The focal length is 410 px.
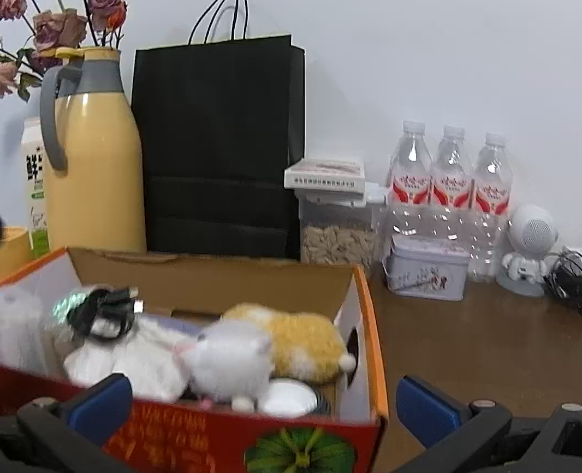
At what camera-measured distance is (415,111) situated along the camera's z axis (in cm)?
58.3

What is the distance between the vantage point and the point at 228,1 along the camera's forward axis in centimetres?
59.1

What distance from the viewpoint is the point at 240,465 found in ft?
0.62

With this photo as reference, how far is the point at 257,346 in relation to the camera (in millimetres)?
239

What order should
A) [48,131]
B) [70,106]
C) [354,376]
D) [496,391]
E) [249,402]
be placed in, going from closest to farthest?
1. [249,402]
2. [354,376]
3. [496,391]
4. [48,131]
5. [70,106]

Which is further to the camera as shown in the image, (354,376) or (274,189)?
(274,189)

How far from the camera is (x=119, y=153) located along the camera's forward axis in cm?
46.4

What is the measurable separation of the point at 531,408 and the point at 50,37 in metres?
0.71

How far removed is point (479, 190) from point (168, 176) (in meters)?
0.45

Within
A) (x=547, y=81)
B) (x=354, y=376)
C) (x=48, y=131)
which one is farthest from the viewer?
(x=547, y=81)

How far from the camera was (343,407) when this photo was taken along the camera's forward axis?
0.870ft

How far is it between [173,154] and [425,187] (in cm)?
36.3

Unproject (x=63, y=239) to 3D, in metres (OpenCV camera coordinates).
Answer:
(-0.288, -0.002, 0.458)

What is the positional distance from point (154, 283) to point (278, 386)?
21.5cm

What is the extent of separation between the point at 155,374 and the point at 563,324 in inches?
19.38

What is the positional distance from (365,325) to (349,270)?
0.357ft

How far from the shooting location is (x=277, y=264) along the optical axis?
391mm

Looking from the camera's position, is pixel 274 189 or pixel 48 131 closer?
pixel 48 131

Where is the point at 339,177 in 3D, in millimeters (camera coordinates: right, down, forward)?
(57, -71, 478)

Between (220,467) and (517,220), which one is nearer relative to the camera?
(220,467)

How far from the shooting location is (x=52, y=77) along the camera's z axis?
1.236ft

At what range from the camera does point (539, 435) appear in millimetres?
67

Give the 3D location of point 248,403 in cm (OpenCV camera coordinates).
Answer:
(-2.5, 10.1, 23.0)
